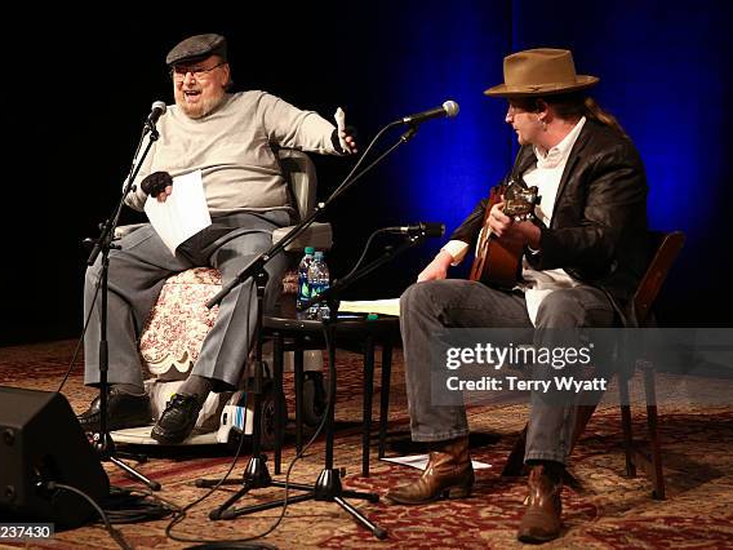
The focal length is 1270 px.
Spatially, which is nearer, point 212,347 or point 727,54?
point 212,347

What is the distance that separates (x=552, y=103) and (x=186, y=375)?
169 cm

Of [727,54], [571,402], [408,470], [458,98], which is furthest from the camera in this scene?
[458,98]

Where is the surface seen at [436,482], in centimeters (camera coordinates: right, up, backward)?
(19, -57, -346)

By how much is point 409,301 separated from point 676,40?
343 cm

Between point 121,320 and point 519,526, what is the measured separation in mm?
1856

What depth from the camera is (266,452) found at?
4268 millimetres

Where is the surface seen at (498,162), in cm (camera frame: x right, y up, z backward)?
(76, 65, -731)

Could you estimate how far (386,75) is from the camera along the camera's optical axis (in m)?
7.53

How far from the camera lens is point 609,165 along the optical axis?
3476 millimetres

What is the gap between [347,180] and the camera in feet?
10.8

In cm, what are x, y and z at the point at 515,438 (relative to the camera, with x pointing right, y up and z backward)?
(52, -57, -440)

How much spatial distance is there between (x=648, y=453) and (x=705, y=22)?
10.8 feet

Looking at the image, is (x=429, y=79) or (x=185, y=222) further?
(x=429, y=79)

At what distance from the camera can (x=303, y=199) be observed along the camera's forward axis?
480 cm

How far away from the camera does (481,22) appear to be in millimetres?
7277

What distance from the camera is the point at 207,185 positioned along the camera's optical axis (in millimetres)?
4708

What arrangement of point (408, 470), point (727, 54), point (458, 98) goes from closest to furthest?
point (408, 470) < point (727, 54) < point (458, 98)

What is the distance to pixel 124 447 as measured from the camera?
4437 mm

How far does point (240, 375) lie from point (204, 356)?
0.14 metres

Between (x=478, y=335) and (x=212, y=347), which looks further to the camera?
(x=212, y=347)

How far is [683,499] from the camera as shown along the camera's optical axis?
3.50 metres

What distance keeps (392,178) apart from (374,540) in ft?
15.5
